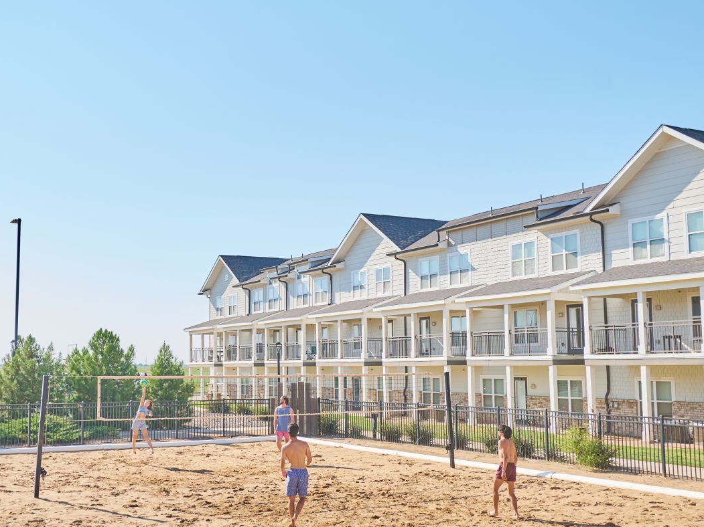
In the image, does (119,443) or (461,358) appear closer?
(119,443)

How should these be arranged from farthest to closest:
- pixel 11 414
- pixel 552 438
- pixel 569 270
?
1. pixel 569 270
2. pixel 11 414
3. pixel 552 438

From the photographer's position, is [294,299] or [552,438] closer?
[552,438]

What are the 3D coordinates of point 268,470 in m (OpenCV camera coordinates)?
(-2.11, 5.27, 18.85)

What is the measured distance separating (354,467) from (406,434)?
633 centimetres

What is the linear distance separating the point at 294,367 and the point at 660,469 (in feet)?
105

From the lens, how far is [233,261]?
6089cm

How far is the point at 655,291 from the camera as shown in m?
29.3

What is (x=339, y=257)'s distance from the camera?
4753 centimetres

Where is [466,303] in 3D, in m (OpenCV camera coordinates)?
(5.07, 1.80, 34.27)

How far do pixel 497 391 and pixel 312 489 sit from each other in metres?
22.0

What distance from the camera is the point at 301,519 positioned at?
12.4 m

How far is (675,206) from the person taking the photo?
28891 mm

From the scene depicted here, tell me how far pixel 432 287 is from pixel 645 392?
14647 mm

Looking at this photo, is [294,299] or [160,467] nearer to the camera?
[160,467]

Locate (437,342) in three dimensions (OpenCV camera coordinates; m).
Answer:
(4.25, 4.03, 38.50)

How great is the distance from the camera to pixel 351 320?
44746mm

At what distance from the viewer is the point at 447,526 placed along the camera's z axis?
12.1 meters

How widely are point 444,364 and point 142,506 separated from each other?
24.1 m

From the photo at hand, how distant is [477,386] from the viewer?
36540 mm

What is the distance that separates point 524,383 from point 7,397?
880 inches

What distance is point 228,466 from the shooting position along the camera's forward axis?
64.6 ft

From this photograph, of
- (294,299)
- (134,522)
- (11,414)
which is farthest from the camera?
(294,299)
